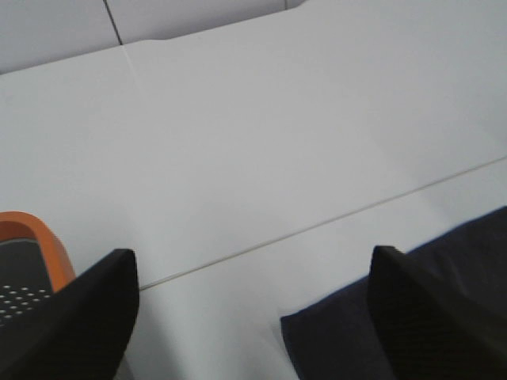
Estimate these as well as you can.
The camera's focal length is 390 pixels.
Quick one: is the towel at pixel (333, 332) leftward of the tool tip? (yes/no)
No.

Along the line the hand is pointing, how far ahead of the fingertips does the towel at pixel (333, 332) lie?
Estimated 0.226 meters.

